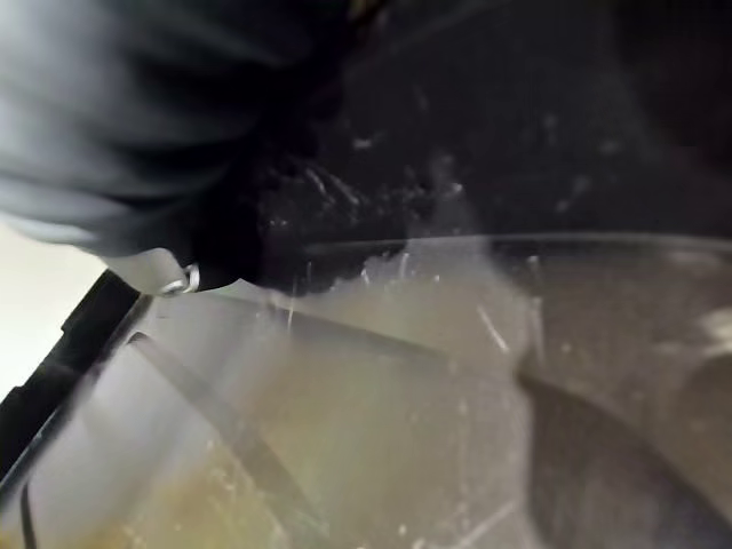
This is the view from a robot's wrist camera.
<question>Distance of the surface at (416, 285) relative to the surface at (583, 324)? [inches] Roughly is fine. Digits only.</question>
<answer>2</answer>
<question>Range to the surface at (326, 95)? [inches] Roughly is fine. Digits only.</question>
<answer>4</answer>
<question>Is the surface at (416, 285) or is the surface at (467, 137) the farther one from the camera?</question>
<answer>surface at (416, 285)</answer>
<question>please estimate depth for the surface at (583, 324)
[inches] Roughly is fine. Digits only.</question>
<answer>4</answer>
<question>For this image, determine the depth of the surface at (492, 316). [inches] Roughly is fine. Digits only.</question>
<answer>4</answer>
